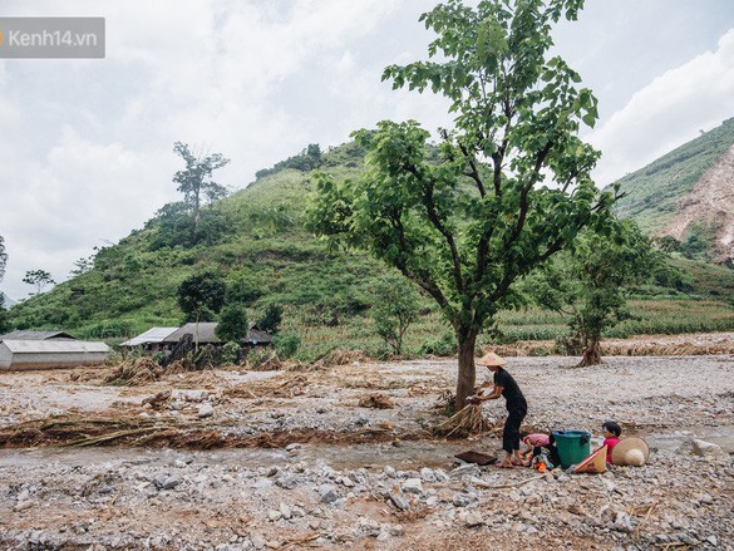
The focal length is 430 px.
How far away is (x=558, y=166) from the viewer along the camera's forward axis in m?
8.66

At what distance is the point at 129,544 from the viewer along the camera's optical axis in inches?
167

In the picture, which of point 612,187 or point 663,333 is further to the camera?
point 663,333

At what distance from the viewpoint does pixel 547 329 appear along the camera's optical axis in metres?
42.8

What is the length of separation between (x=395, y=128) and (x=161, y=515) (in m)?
7.32

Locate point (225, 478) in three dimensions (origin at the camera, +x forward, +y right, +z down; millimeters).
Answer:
(6080, -2022, 2897)

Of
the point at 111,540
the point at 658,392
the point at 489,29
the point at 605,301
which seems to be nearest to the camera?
the point at 111,540

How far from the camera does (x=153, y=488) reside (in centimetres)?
567

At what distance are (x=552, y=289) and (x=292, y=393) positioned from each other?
46.0ft

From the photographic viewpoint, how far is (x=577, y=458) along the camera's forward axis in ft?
20.8

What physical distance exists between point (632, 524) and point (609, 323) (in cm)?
1806

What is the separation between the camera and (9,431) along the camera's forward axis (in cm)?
902

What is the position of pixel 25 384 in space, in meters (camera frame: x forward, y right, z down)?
(18.02, -14.49, 4.64)

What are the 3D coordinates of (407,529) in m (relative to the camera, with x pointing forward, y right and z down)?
(4.61, 0.43, 2.72)

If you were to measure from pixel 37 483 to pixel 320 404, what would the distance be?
7.26m

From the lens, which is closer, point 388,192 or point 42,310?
point 388,192

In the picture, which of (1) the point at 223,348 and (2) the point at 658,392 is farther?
(1) the point at 223,348

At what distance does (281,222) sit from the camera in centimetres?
862

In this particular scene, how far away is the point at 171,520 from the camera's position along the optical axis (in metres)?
4.76

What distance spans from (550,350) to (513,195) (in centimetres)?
2637

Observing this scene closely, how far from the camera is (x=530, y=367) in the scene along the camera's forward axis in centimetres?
2250

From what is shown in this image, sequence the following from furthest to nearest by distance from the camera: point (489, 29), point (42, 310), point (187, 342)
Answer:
point (42, 310) → point (187, 342) → point (489, 29)

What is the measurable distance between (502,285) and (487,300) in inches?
22.7
